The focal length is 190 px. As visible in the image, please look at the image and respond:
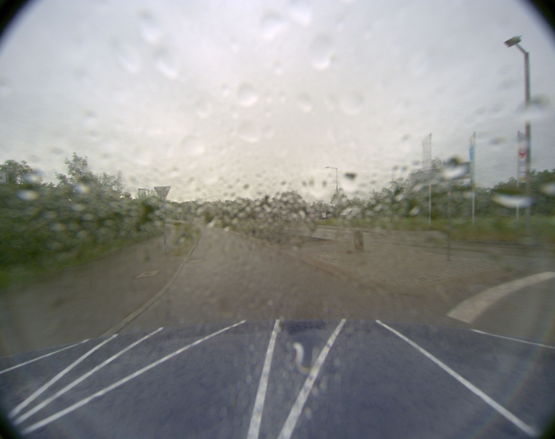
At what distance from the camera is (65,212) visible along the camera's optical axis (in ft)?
37.2

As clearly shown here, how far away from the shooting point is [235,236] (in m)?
19.5

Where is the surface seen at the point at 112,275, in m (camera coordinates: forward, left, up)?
(6.78, 5.77, -1.85)

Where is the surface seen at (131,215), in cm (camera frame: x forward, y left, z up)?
(2252, 1702, 76)

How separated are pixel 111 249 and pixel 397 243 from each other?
55.8ft

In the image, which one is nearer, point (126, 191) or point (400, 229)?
point (400, 229)

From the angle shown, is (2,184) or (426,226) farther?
(426,226)

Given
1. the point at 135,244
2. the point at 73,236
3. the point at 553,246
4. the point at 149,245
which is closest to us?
the point at 553,246

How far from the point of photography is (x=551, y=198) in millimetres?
28556

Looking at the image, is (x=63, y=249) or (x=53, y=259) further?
(x=63, y=249)

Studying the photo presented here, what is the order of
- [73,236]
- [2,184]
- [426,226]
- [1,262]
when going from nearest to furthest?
1. [2,184]
2. [1,262]
3. [73,236]
4. [426,226]

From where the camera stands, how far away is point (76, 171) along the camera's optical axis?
58.7ft

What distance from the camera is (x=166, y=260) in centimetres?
848

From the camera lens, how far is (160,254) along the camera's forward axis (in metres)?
10.0

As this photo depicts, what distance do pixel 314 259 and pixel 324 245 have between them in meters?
4.02

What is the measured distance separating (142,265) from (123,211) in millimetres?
14869

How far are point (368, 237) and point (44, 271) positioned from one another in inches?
653

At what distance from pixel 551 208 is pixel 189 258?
4739cm

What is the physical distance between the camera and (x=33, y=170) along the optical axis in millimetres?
21650

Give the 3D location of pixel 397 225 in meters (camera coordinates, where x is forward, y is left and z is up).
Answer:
(17.62, -10.78, -0.32)

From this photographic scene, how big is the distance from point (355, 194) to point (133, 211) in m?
46.7

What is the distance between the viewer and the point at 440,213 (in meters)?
29.5

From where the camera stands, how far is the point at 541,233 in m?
8.10
